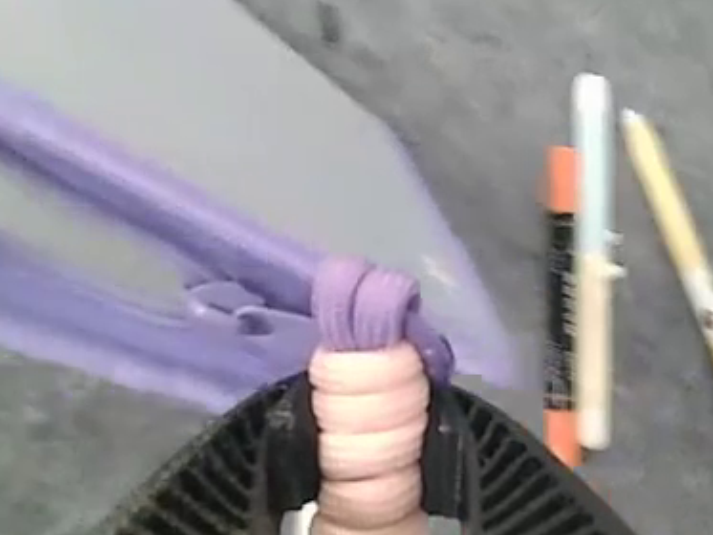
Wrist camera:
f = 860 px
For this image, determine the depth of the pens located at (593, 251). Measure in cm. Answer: 32.0
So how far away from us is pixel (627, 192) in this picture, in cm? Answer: 32.8
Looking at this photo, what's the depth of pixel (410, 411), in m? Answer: 0.130
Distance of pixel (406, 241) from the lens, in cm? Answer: 31.6
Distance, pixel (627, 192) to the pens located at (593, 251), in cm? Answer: 2.9
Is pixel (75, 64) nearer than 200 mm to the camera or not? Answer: No
